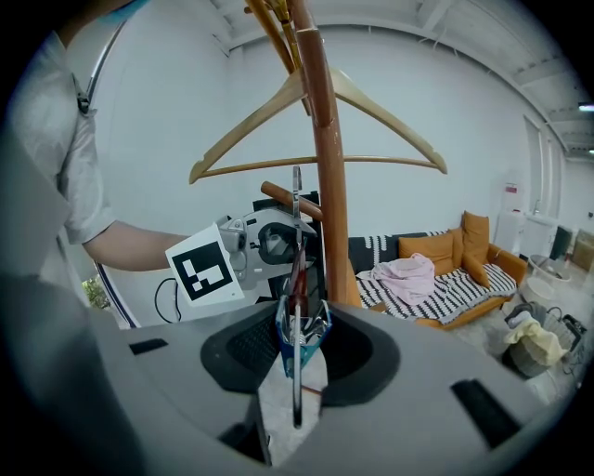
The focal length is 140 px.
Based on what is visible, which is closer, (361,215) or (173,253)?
(173,253)

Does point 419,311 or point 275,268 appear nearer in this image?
point 275,268

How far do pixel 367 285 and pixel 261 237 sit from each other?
3.306 feet

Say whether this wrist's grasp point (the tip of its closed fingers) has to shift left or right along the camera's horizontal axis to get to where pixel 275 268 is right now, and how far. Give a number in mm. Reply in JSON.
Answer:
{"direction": "left", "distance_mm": 31}

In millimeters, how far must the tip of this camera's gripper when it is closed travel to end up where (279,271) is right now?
92

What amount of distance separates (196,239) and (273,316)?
110 mm

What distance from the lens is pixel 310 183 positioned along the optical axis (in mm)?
1078

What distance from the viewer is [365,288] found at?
3.056 ft

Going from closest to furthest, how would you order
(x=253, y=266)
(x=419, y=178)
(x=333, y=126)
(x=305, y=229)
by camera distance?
(x=333, y=126) → (x=253, y=266) → (x=305, y=229) → (x=419, y=178)

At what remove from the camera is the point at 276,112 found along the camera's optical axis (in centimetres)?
15.9

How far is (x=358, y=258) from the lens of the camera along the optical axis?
1100mm

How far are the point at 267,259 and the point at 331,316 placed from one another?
13.2 cm

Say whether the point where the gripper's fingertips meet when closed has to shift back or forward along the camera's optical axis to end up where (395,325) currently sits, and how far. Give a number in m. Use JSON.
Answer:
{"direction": "back", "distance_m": 0.046}

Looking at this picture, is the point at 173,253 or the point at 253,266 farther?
the point at 253,266

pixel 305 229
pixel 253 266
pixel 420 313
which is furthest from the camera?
pixel 420 313

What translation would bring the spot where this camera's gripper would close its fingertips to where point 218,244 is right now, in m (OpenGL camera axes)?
(-0.082, 0.041, -0.031)

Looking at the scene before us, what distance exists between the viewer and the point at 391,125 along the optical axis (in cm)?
15.4

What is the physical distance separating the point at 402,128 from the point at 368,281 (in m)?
1.061

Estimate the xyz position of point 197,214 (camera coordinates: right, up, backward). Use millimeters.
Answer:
(-633, 120, -728)

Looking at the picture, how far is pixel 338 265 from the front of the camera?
18.4cm

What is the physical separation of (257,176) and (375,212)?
3.377 ft

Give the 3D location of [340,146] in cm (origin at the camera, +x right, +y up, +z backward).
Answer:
(4.3, 10.0, -14.2)

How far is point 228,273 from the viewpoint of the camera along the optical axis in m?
0.142

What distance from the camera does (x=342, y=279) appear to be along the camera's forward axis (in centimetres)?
19.2

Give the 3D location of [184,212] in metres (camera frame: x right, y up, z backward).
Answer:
(-0.654, 0.120, -0.641)

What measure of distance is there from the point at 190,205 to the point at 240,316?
35.03 inches

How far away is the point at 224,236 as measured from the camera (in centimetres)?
14.5
